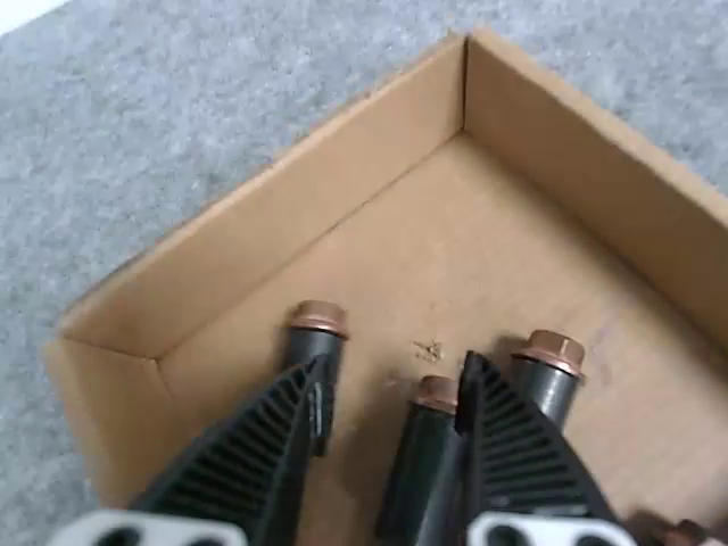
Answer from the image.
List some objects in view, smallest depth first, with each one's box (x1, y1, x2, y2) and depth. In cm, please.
1. black cylinder with copper cap: [375, 375, 461, 546], 12.6 cm
2. black cylinder with copper cap: [512, 330, 585, 428], 12.9 cm
3. black cylinder with copper cap: [282, 300, 349, 456], 14.3 cm
4. brown cardboard box: [48, 32, 728, 544], 17.0 cm

